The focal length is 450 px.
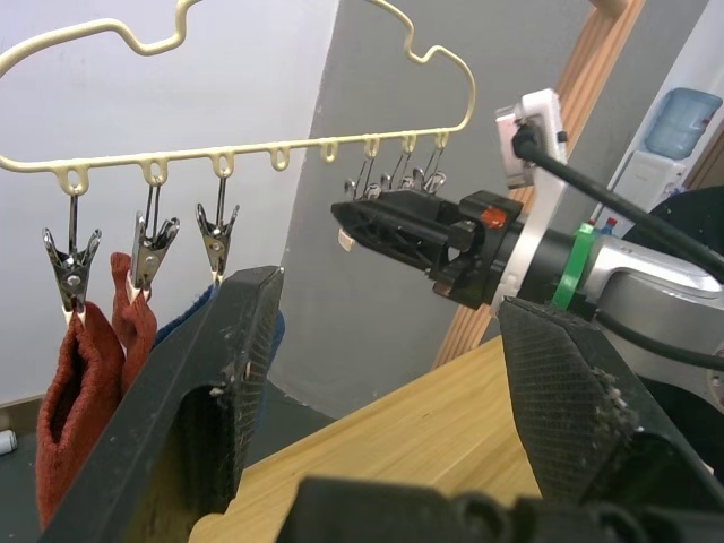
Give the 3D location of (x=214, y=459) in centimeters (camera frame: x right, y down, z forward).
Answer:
(-2.0, 2.7, 6.6)

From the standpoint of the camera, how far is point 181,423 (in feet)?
0.197

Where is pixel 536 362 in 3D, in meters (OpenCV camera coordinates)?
(0.034, 0.016, 0.083)

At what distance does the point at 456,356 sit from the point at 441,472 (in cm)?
21.1

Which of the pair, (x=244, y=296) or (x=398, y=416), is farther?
(x=398, y=416)

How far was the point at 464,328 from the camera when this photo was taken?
2.049 ft

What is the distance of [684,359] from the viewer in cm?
20.5

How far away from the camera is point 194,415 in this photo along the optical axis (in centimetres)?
6.2

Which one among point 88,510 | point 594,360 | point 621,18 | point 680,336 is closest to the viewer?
point 88,510

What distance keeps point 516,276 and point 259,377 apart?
177 millimetres

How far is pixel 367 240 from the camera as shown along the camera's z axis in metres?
0.250

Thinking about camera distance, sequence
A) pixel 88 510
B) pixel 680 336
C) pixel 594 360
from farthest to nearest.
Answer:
1. pixel 680 336
2. pixel 594 360
3. pixel 88 510

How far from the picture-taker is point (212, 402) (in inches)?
2.45

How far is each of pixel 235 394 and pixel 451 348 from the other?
603 mm

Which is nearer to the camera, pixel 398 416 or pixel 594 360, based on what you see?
pixel 594 360

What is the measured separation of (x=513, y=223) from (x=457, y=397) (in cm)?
35.9

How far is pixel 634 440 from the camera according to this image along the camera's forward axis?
6.0 centimetres

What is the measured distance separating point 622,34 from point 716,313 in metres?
0.423

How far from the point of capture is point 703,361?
20.4 cm

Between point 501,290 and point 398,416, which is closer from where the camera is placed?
point 501,290

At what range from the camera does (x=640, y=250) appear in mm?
219

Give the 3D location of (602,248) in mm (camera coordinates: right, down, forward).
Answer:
(122, -14, 219)

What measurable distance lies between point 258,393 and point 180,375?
1.8 cm
